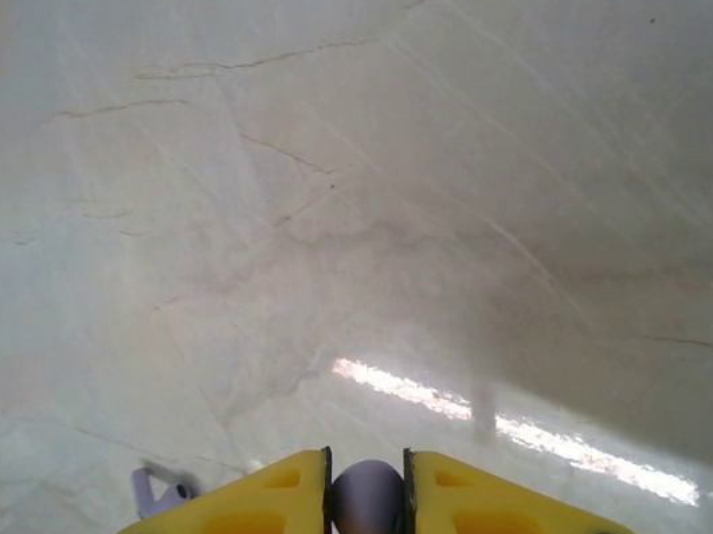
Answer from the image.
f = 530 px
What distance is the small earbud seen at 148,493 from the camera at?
19 centimeters
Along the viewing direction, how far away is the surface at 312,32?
11 centimeters
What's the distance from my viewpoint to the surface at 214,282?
15 centimeters
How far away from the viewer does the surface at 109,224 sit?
17 centimeters
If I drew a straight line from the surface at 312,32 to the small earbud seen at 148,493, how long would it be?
16 centimeters
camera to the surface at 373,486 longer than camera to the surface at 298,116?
nope
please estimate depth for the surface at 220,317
15 centimeters
